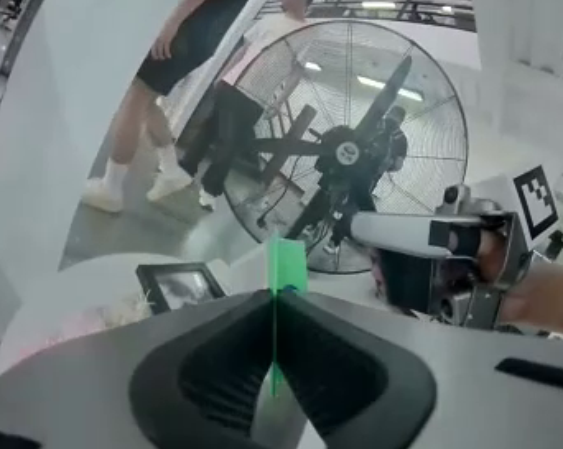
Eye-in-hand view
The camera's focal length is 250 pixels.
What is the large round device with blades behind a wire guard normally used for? It is a fan, which is normally used to circulate air and provide cooling.
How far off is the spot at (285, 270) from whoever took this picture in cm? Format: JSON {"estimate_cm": 12}
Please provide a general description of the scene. The photo shows a wide-angle view from a gripper whose black fingers are at the bottom edge. A large round fan with a wire guard stands in the background, and people are visible on the left. On the right, a hand is near another handheld device, close to a square black-and-white marker.
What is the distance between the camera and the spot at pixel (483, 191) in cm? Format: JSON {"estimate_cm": 19}
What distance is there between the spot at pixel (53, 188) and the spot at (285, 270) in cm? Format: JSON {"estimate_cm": 56}
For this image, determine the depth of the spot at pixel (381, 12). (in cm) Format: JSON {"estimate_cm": 252}
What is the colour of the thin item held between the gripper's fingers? The item held between the gripper's fingers is green.
